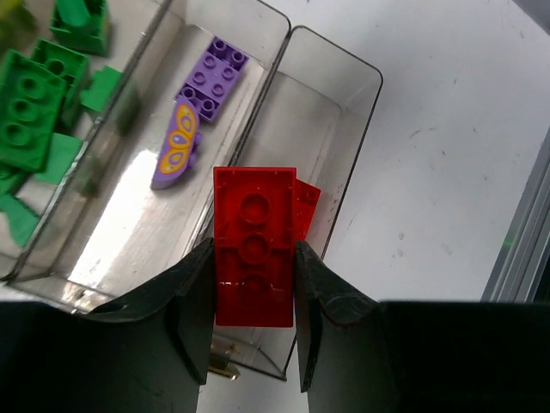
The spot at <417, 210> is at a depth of 315 millimetres.
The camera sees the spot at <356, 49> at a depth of 319 millimetres.
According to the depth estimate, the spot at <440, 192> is 326 millimetres from the camera.
